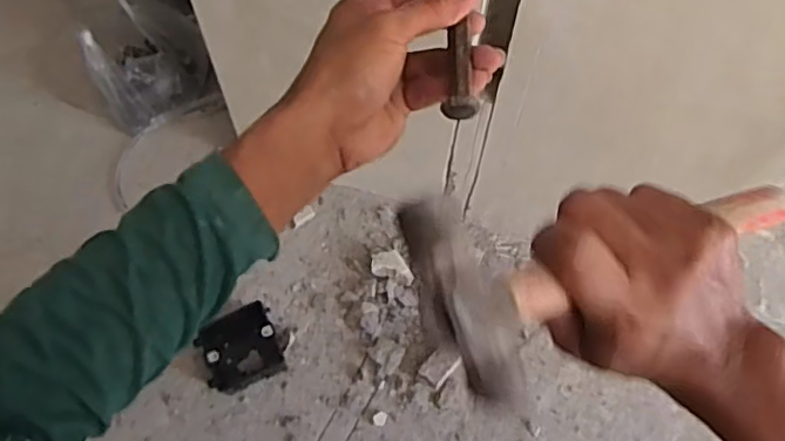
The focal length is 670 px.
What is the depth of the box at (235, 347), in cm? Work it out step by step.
Edges: (205, 369), (286, 333)
Actual size: about 9.9 cm
Apparent size = sqrt((286 - 205)^2 + (369 - 333)^2) = 89 px
Distance = focal length * actual size / apparent size = 670 * 9.9 / 89 = 74.5 cm
